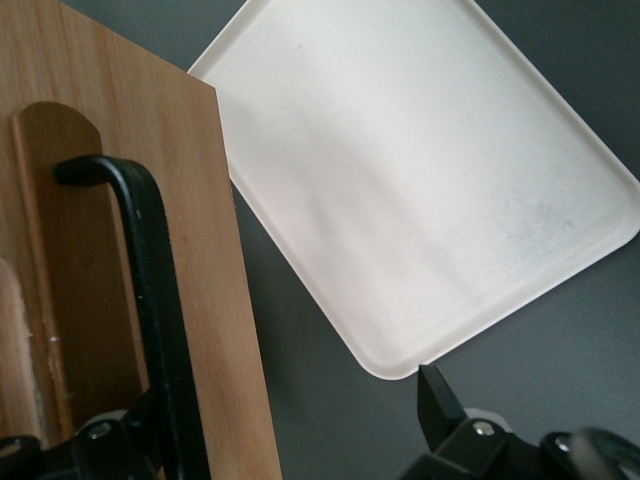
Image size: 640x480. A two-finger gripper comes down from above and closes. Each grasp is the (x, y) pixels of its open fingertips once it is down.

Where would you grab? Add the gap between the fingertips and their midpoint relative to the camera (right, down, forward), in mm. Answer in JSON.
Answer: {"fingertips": [[343, 353], [362, 336]], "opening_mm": 28, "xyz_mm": [27, 102, 376]}

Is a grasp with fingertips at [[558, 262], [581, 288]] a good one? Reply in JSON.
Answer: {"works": false, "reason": "off_balance"}

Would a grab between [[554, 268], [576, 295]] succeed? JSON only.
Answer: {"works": false, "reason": "off_balance"}

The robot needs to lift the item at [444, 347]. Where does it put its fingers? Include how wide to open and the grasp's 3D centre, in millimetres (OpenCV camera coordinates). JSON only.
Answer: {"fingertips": [[498, 298], [517, 324]], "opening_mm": 26, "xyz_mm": [155, 60, 325]}

